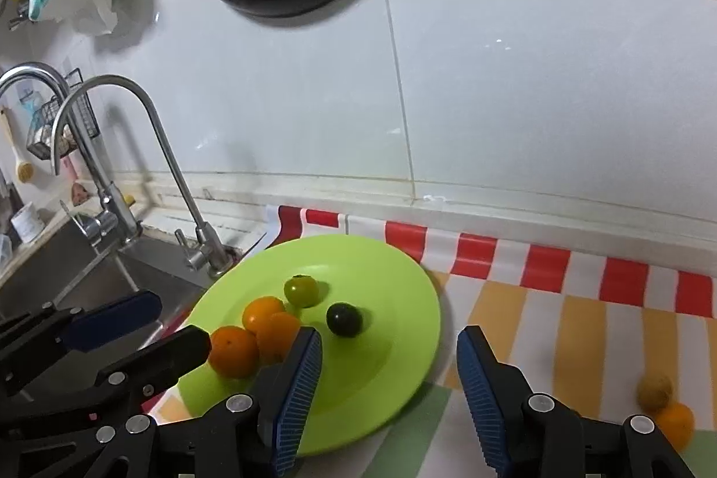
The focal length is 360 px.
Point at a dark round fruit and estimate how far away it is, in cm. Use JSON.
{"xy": [343, 320], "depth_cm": 25.6}
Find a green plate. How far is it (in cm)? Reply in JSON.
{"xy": [372, 372], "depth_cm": 23.3}
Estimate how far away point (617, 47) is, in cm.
18.4
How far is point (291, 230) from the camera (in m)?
0.394
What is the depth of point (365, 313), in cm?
28.2
